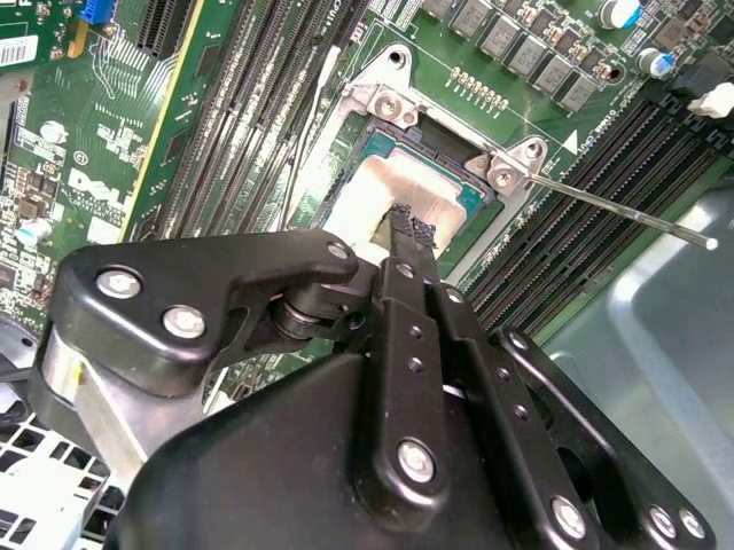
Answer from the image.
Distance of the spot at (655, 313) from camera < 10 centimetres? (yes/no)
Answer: no
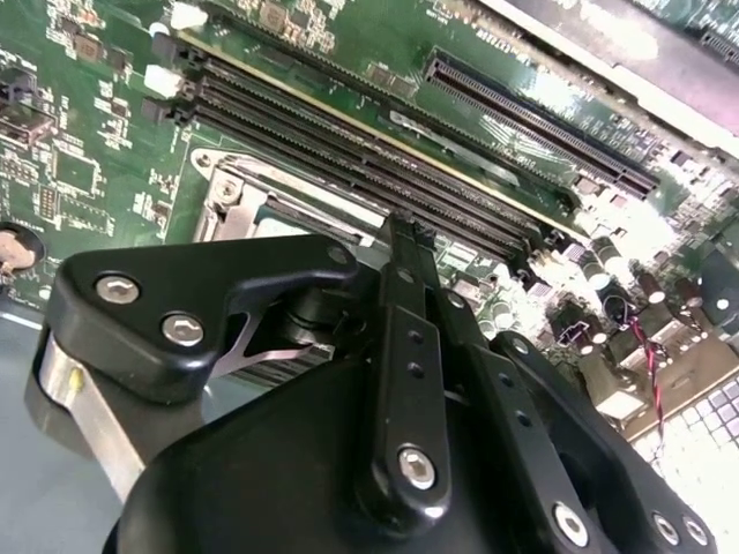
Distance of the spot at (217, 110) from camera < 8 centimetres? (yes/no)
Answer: no
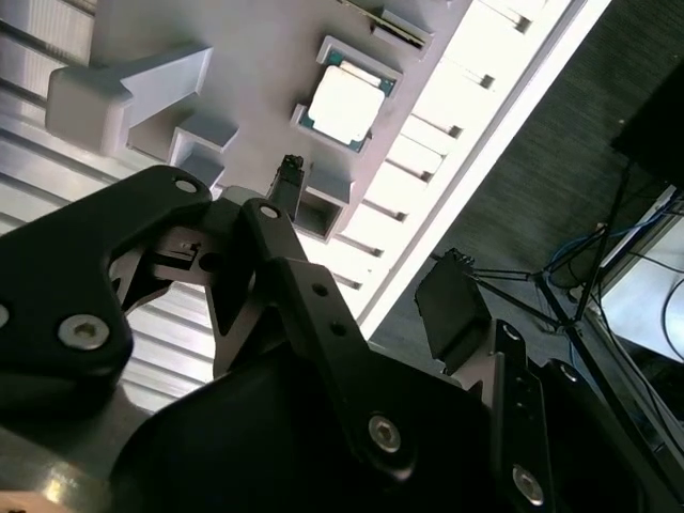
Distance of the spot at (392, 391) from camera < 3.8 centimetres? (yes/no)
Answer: no
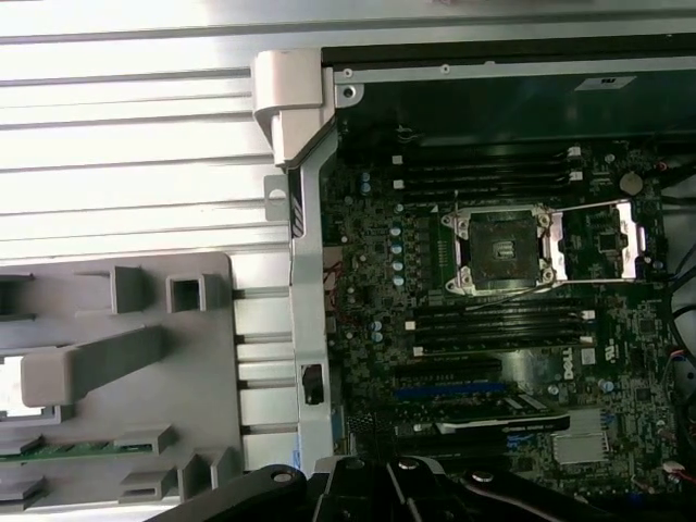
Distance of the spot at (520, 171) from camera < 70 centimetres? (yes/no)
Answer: yes
